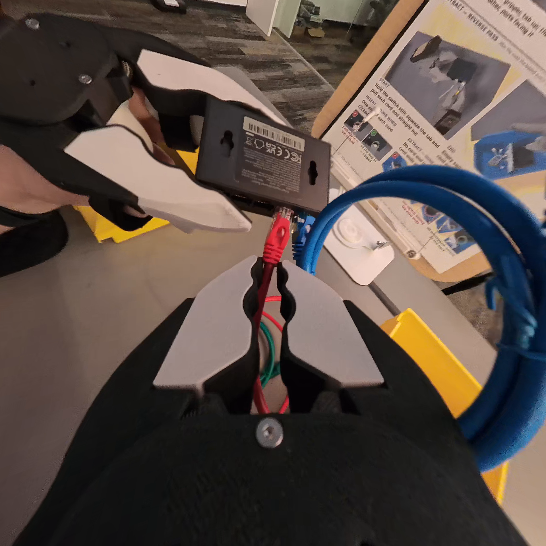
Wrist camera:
The estimated depth of the spot at 153,70 from the camera is 13.0 centimetres.
The camera sees the spot at 457,271 at a depth of 33.6 centimetres.
From the look of it, the spot at 334,32 is 343.9 centimetres from the camera.
The camera sees the spot at 300,381 at a depth of 7.1 centimetres.
